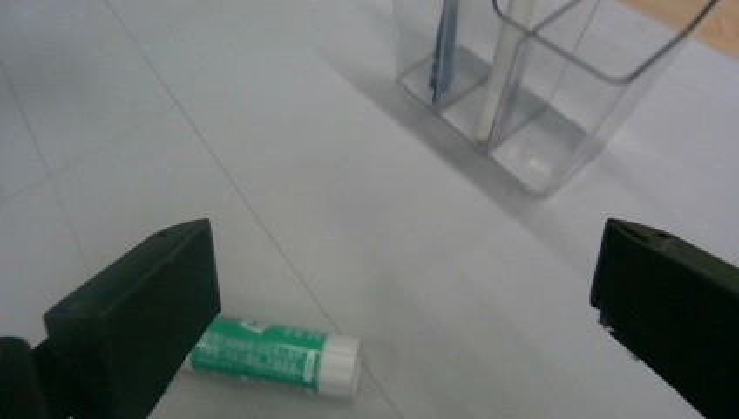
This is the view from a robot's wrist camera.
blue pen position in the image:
(x=443, y=44)
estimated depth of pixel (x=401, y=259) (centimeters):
19.8
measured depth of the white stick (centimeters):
16.7
